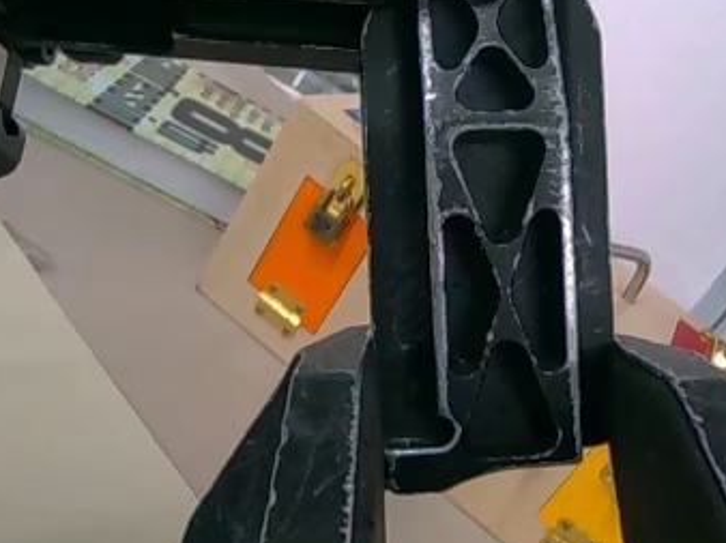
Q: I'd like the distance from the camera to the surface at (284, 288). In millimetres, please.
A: 467 mm
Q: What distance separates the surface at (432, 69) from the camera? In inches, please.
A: 3.9 in
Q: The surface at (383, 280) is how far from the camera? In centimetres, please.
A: 10.3 cm
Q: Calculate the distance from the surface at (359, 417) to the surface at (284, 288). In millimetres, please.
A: 394 mm
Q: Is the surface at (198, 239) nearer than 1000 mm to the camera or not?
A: yes
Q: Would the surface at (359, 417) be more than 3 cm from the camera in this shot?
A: yes
